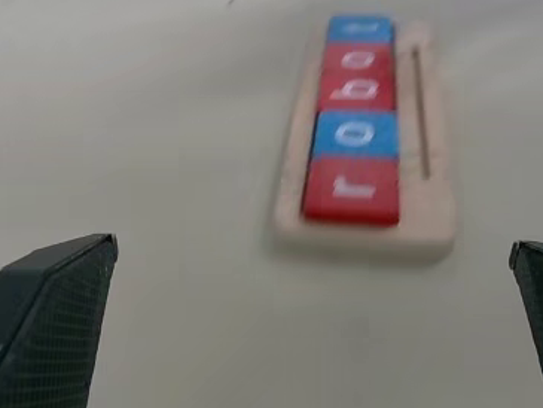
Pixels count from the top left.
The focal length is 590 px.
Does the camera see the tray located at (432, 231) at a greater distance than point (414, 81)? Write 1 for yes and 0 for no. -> 0
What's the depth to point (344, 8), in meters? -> 0.333 m.
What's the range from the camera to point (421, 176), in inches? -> 8.5 in.
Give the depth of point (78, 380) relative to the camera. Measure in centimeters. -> 8.1 cm.
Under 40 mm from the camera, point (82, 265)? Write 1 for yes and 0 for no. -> 0
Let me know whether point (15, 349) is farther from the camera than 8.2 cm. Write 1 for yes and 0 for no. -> 0
